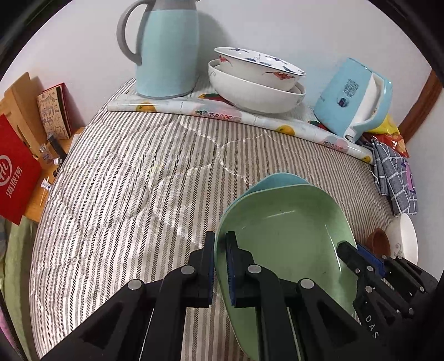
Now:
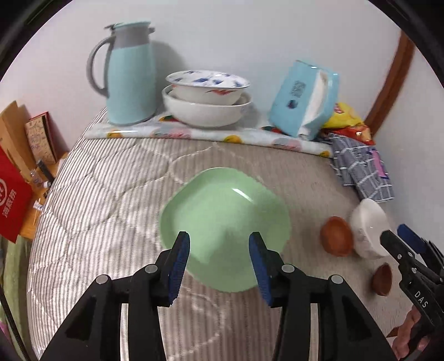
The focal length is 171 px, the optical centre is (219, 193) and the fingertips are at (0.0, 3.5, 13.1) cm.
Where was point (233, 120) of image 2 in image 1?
[286, 109]
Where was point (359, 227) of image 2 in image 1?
[396, 241]
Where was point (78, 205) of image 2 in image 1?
[96, 192]
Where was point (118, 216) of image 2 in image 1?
[152, 211]
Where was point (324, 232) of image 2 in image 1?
[368, 243]
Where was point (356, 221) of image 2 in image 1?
[393, 235]
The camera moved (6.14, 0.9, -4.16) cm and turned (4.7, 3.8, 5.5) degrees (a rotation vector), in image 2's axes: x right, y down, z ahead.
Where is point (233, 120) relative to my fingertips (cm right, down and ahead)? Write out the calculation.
Match in image 1: (286, 109)
Lens distortion: too large to triangulate
Depth ≈ 31.9 cm
Right of the camera ≈ 2.8 cm
Down from the camera ≈ -14.5 cm
Offset = (right, down, depth) - fingertips = (2.8, -14.5, 31.9) - (0.0, 3.5, 13.1) = (2.8, -18.0, 18.8) cm
Is that point where the fingertips would close? no
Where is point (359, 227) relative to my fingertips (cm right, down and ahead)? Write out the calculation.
Match in image 1: (396, 241)
Lens distortion: too large to triangulate
Depth ≈ 21.0 cm
Right of the camera ≈ 23.4 cm
Down from the camera ≈ 5.7 cm
Offset = (right, down, depth) - fingertips = (23.4, 5.7, 21.0) - (0.0, 3.5, 13.1) = (23.4, 2.2, 7.9) cm
Is that point where the fingertips would close? no
